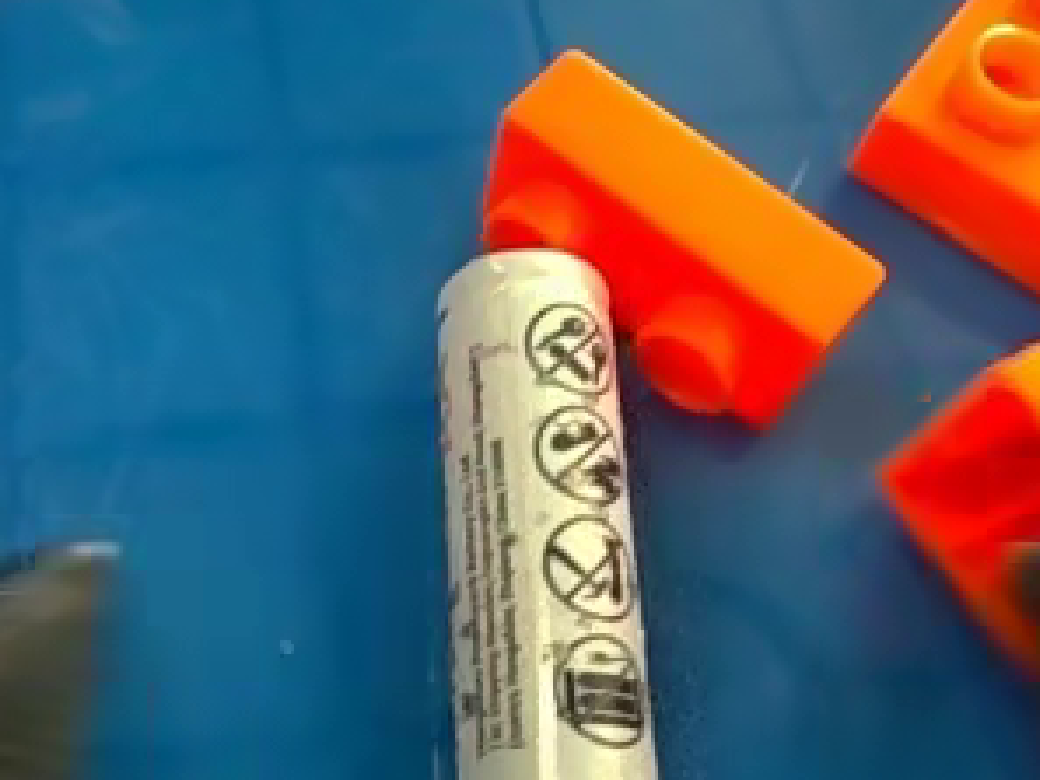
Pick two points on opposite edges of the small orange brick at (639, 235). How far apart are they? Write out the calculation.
True span ≈ 3.4 cm
Opposite edges: (499, 136), (819, 364)
Apparent span = sqrt((819 - 499)^2 + (364 - 136)^2) = 393 px
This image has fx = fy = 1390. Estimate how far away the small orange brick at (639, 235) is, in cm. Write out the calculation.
Depth = focal length * true span / apparent span = 1390 * 3.4 / 393 = 12.0 cm
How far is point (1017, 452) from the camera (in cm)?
11.3
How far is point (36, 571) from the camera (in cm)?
9.0
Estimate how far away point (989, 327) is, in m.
0.13
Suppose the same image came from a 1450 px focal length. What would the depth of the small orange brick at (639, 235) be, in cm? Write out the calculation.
Depth = focal length * true span / apparent span = 1450 * 3.4 / 393 = 12.5 cm
